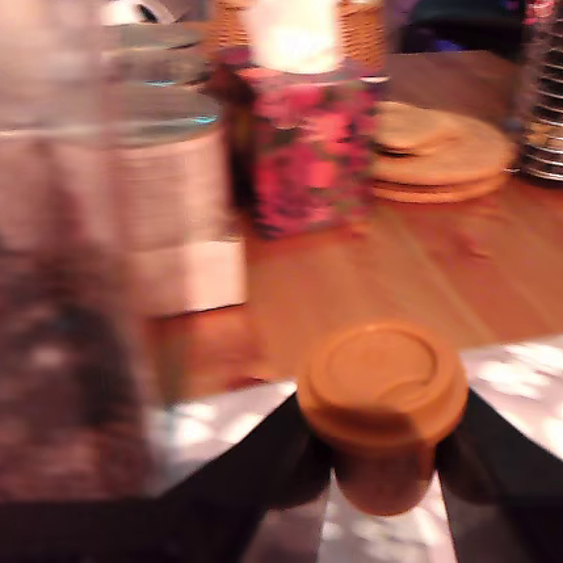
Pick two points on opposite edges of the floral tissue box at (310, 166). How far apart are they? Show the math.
Actual span ≈ 12.2 cm
Opposite edges: (288, 74), (325, 226)
Span in pixels = √((325 - 288)² + (226 - 74)²) = 156 px
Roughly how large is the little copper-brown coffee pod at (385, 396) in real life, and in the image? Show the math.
Actual span ≈ 3.3 cm
Opposite edges: (352, 329), (429, 482)
Span in pixels = √((429 - 352)² + (482 - 329)²) = 171 px
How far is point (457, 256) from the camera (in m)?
0.455
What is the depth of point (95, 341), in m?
0.201
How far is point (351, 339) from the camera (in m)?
0.114
